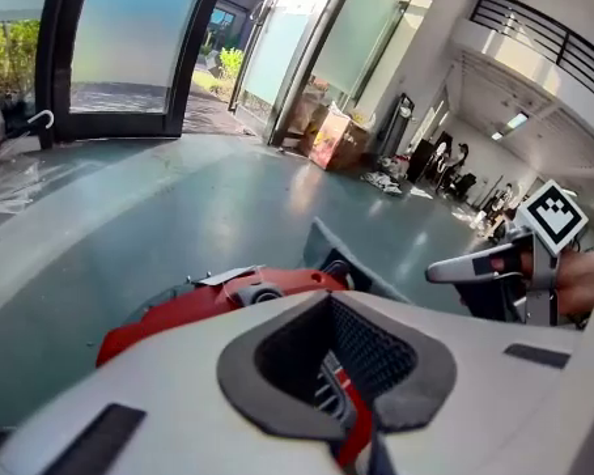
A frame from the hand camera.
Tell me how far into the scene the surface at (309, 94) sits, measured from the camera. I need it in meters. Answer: Around 1.636 m.
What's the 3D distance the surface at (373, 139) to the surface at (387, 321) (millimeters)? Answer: Straight line: 2745 mm.
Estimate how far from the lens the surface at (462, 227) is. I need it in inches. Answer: Roughly 93.2 in from the viewpoint.
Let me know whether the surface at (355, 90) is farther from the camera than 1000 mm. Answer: Yes
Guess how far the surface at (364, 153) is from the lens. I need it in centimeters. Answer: About 237.4 cm from the camera.
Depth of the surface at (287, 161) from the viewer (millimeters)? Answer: I'd say 1489 mm.
